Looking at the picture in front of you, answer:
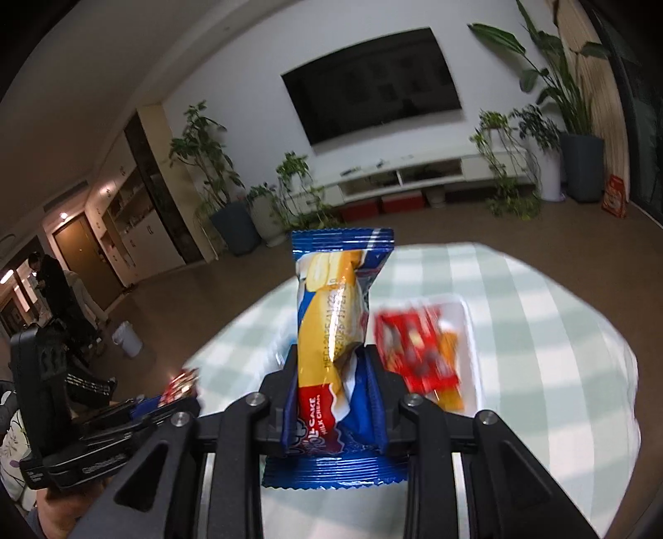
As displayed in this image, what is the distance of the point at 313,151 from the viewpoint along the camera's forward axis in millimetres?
2028

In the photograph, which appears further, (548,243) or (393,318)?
(548,243)

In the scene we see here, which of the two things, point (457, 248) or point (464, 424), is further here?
point (457, 248)

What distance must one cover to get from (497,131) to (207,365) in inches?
80.60

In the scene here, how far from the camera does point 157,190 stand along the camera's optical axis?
247.0 centimetres

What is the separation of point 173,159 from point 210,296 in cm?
145.8

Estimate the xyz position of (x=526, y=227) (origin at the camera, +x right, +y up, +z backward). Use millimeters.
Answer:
(1202, 370, -1204)

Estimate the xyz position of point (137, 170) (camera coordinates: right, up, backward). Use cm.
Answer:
(-251.9, 151.5, -230.9)

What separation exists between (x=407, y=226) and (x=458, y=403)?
65.65 inches

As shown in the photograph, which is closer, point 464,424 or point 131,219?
point 464,424

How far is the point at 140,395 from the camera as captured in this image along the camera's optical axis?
3.776 feet

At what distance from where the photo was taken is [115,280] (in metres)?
3.736

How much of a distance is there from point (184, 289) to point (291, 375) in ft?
9.059

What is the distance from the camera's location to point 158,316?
208.0 centimetres

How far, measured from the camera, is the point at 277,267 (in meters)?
1.947

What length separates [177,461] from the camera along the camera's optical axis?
46mm

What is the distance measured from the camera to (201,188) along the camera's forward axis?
101.44 inches
